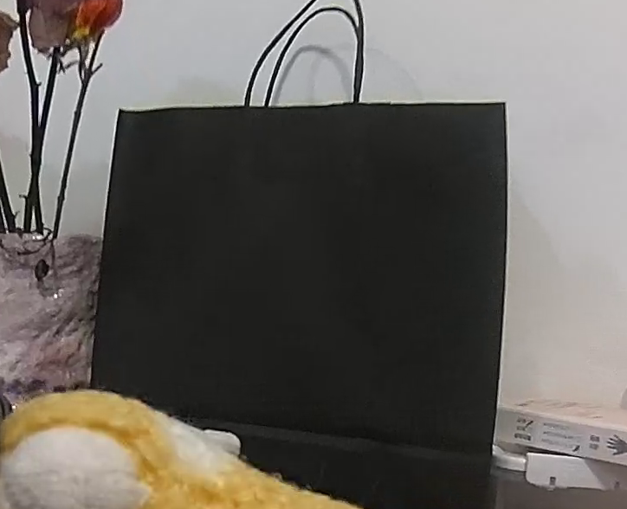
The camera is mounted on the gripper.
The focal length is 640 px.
[INFO] point 268,242 camera depth (inches): 15.1
[INFO] sensor-to-point 418,476 distance (inches): 13.7
[INFO] distance from point 268,242 to point 86,241 (inches): 5.1
